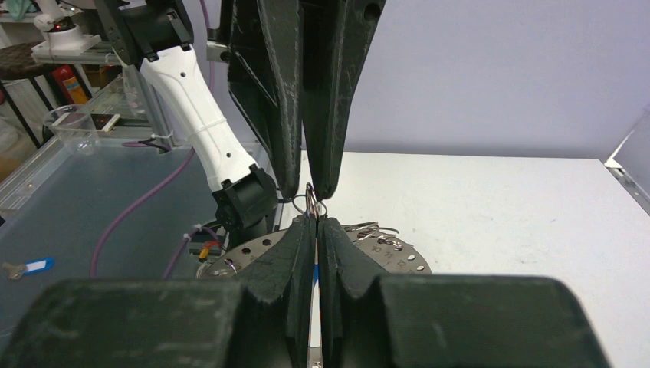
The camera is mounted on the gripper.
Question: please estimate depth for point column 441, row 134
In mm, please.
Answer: Its depth is about 755 millimeters.

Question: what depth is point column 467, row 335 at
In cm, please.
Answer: Around 3.1 centimeters.

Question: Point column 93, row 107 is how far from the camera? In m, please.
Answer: Somewhere near 0.905 meters.

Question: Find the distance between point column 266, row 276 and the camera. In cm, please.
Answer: 8.1 centimeters or so.

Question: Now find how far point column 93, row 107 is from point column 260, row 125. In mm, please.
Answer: About 970 millimeters apart.

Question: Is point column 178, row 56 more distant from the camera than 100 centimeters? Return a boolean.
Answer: False

